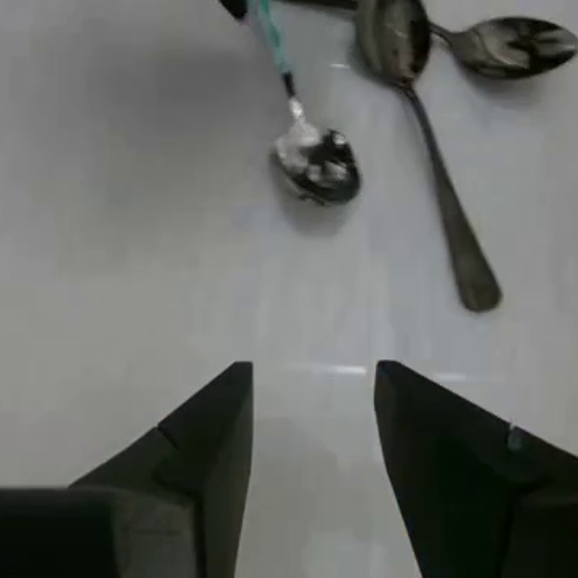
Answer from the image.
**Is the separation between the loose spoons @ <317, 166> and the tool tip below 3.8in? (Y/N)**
N

